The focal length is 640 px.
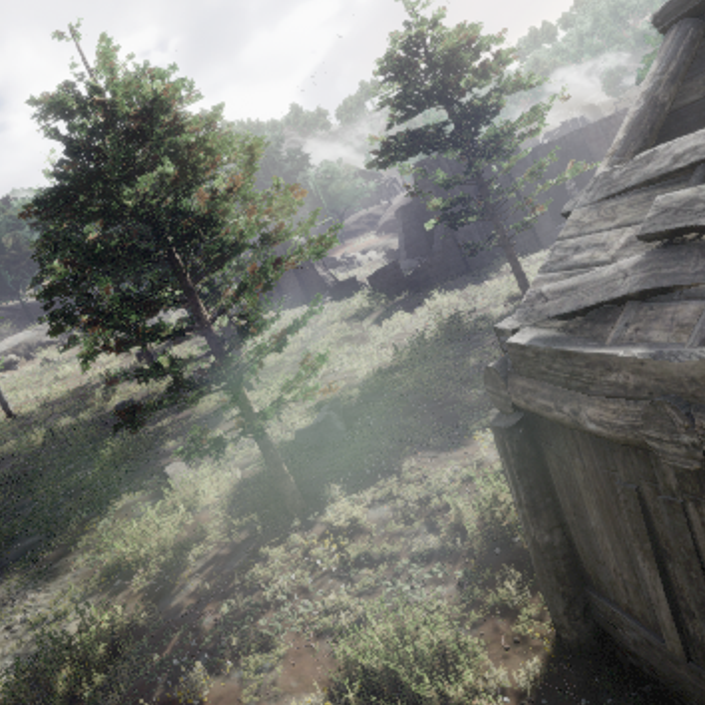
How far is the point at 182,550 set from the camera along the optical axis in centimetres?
1254

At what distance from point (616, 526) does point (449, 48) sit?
719 inches

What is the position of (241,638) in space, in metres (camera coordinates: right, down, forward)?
(-1.62, 3.94, 9.61)

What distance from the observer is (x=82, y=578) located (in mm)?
13112

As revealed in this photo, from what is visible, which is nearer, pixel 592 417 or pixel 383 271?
pixel 592 417

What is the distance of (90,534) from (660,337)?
13450 mm

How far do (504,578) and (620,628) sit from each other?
2290 millimetres

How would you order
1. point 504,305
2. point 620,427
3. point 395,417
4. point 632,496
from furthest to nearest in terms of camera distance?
point 504,305, point 395,417, point 632,496, point 620,427

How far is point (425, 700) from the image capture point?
794cm

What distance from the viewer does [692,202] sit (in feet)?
17.5

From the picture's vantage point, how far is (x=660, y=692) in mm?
7135

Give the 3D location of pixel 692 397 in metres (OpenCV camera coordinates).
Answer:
(2.36, 0.26, 4.82)

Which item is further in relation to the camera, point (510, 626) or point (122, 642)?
point (122, 642)

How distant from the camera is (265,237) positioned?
1189 cm

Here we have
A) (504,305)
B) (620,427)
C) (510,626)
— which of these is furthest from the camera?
(504,305)

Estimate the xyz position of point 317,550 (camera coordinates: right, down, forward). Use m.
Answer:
(-0.63, 3.12, 10.95)

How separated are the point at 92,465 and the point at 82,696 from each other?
10946 millimetres

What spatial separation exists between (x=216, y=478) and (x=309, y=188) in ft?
163

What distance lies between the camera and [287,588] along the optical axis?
10366mm

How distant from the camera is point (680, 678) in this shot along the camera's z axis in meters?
6.55

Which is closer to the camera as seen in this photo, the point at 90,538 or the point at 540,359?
the point at 540,359

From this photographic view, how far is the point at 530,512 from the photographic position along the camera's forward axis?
754 cm

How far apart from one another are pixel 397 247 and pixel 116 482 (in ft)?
108
